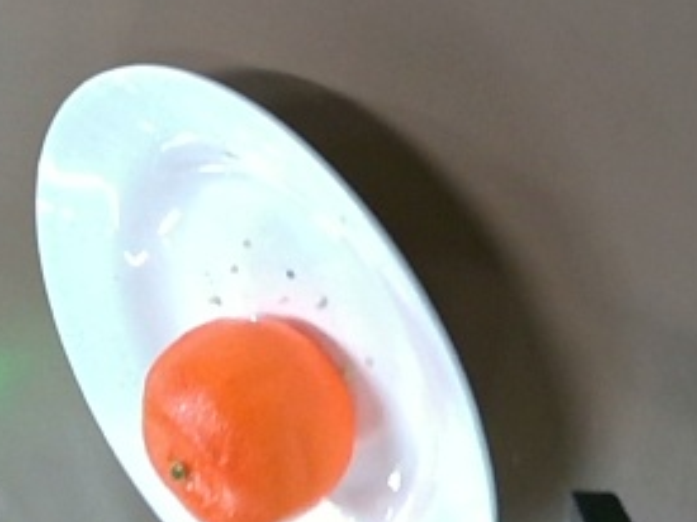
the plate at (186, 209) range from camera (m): 0.360
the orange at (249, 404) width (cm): 6.8
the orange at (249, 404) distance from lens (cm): 30.7
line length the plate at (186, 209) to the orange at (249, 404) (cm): 8.4
